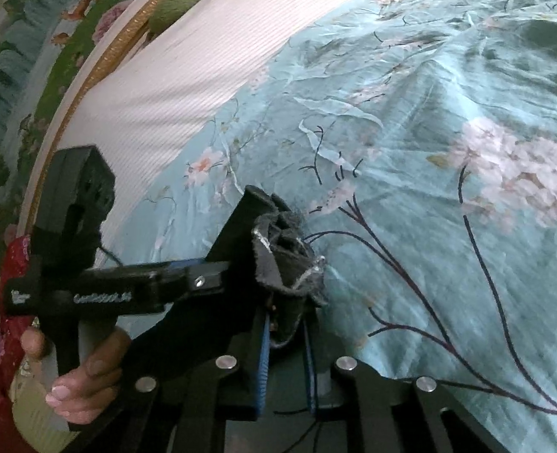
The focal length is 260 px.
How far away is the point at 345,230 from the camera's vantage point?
14.4cm

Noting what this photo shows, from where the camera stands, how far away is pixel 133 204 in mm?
655

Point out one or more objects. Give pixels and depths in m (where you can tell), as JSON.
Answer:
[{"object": "black pants", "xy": [217, 305]}, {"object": "white striped sheet", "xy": [185, 74], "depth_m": 0.587}, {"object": "painted headboard", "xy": [31, 61]}, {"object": "pale blue floral bedspread", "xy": [456, 133], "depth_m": 0.117}]

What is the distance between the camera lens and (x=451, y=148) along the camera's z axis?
11.6 centimetres

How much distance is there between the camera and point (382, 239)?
121 millimetres

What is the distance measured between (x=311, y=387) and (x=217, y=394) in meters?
0.028

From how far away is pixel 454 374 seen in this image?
0.216ft

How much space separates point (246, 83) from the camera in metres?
0.592

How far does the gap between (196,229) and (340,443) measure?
0.337 m

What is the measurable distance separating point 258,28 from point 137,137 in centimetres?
43.4

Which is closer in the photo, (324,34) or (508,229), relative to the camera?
(508,229)

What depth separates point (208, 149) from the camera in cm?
52.7

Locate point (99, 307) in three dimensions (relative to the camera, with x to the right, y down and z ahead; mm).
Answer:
(-97, 41, 113)

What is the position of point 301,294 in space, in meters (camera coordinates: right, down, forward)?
(0.009, 0.028, 0.104)

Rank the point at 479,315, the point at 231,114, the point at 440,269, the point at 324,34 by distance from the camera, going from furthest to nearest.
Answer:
the point at 231,114
the point at 324,34
the point at 440,269
the point at 479,315

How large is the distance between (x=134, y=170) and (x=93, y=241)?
0.557 metres

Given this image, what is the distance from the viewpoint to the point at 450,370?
0.222 ft

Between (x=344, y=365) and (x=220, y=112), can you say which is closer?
(x=344, y=365)
